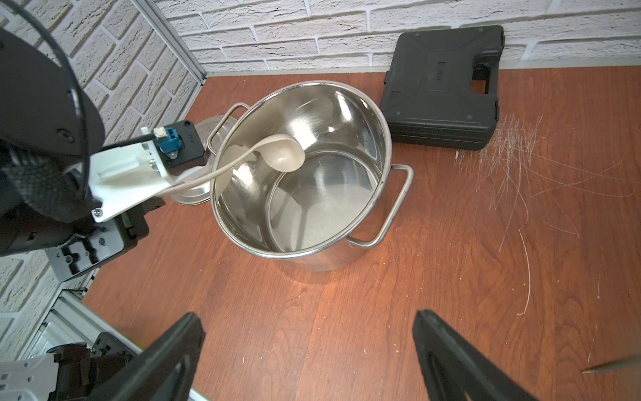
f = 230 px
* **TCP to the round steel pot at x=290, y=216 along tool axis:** 13.1 in
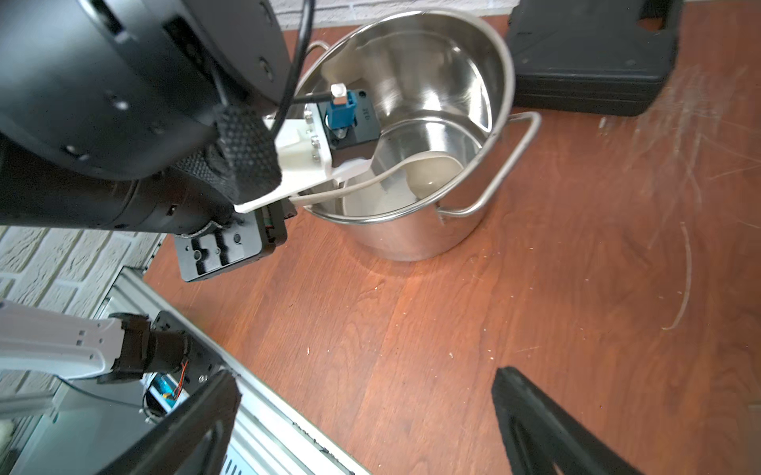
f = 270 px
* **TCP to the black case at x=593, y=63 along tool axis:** 12.5 in
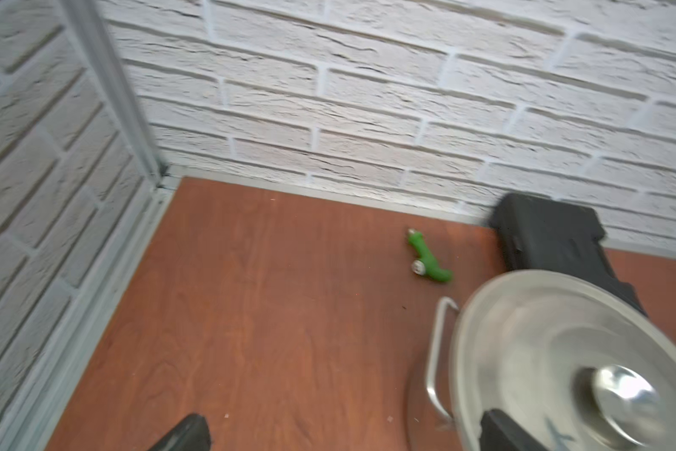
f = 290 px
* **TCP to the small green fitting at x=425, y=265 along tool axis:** 14.4 in
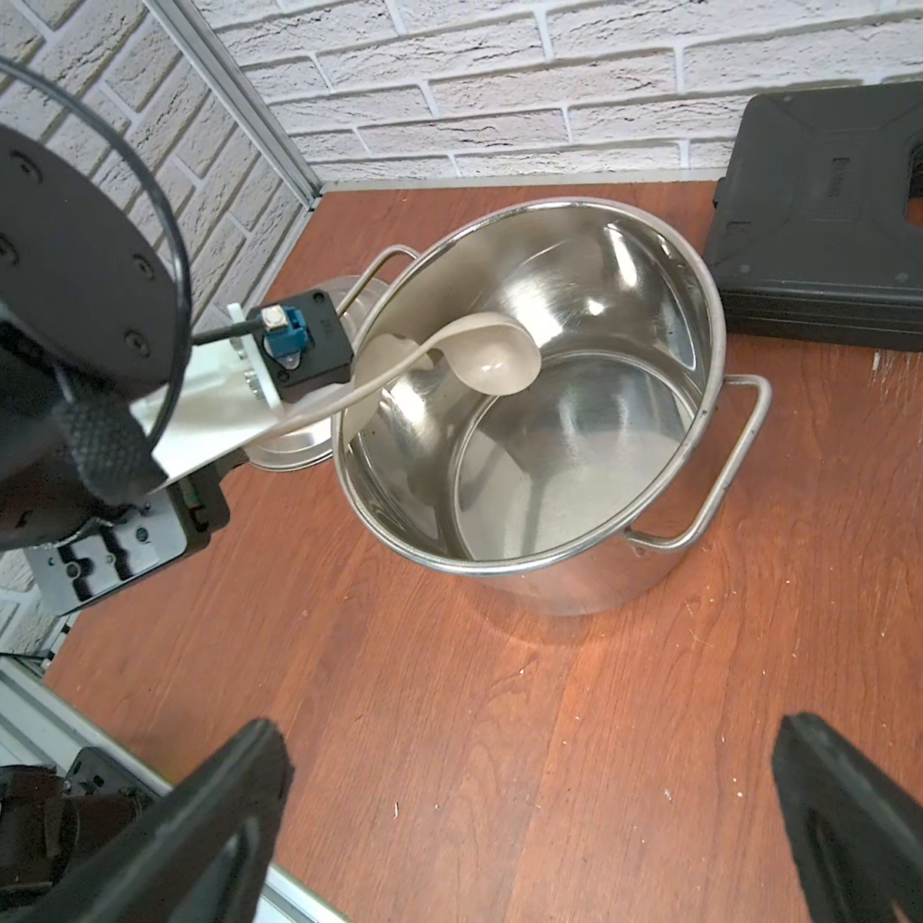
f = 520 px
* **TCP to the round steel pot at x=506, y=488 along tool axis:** 14.0 in
